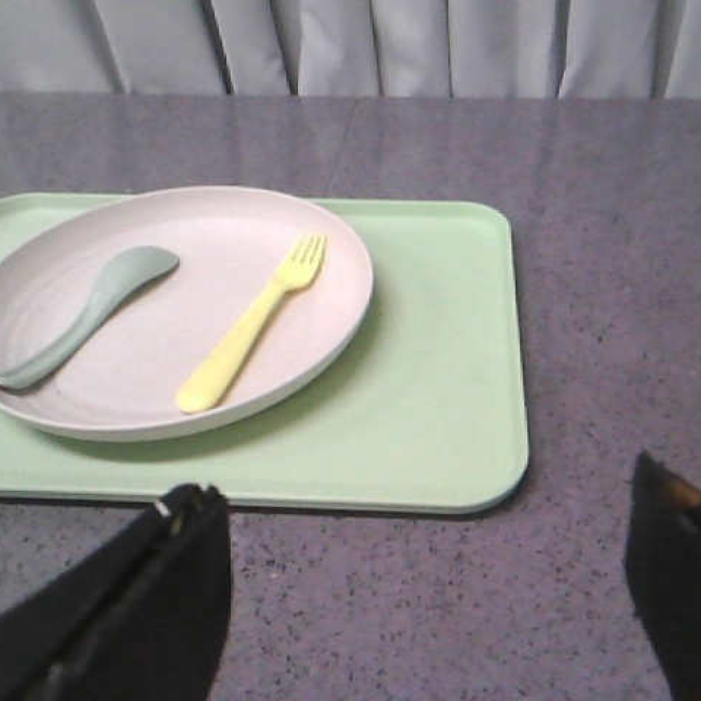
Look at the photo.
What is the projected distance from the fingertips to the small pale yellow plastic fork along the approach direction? Approximately 24.7 centimeters.
